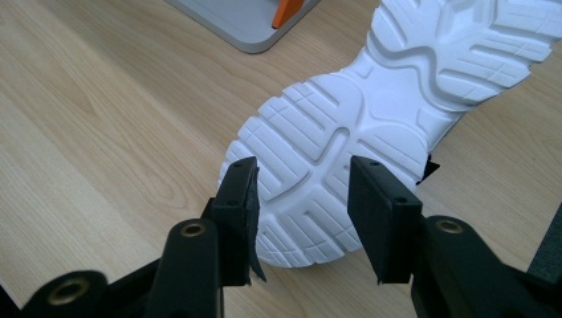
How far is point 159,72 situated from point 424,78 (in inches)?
8.58

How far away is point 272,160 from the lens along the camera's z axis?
168mm

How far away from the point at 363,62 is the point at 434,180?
0.406ft

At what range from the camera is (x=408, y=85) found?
157mm

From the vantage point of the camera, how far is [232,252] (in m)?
0.076

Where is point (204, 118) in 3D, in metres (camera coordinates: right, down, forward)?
(-0.064, -0.034, 0.244)

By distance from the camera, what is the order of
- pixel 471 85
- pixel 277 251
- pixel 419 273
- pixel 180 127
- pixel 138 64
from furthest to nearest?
pixel 138 64
pixel 180 127
pixel 277 251
pixel 471 85
pixel 419 273

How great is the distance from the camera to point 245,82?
0.849 feet

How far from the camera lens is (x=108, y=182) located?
22.3 cm

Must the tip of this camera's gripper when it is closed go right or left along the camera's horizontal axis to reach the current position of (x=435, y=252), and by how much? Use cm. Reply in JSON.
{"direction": "right", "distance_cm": 2.5}

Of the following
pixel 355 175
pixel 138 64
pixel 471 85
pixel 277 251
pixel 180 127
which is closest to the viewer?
pixel 355 175

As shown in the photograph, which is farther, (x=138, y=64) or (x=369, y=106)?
(x=138, y=64)

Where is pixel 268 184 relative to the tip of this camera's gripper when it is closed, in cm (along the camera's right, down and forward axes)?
(-1.6, 0.9, 5.6)

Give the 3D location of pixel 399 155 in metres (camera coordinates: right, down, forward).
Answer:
(0.062, -0.002, 0.149)

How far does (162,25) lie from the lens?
0.917 feet

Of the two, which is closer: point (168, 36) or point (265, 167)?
point (265, 167)

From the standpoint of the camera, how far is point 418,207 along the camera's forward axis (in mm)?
71

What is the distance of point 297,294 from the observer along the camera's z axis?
0.650ft

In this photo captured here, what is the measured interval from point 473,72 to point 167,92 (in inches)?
8.86

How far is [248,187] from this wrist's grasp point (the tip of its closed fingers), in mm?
32

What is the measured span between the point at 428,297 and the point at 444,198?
18.5 centimetres

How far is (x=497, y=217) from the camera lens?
0.221 metres

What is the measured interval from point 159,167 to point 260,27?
0.508 ft

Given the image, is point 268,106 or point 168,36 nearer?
point 268,106

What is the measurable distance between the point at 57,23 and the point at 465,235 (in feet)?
1.200

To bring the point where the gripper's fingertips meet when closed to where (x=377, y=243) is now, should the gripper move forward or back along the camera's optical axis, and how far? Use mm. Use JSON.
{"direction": "back", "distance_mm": 32}

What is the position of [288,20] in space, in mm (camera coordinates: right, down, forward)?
(7, -129, 267)
